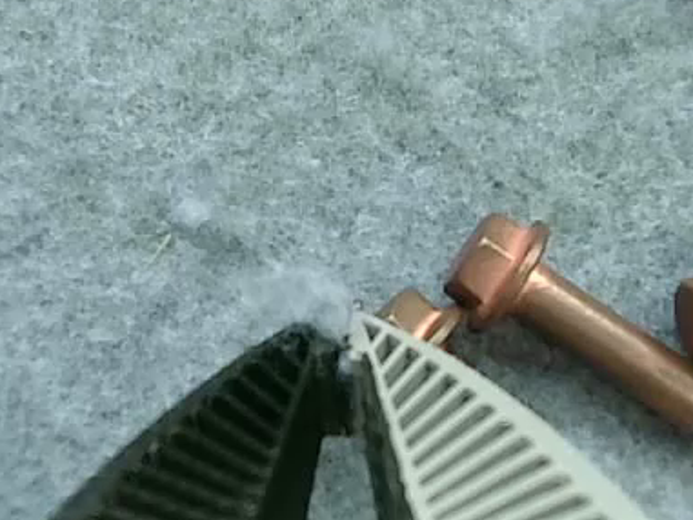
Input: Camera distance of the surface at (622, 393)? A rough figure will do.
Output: 14 cm
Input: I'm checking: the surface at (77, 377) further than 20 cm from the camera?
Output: no
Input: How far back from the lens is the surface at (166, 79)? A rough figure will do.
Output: 14 cm
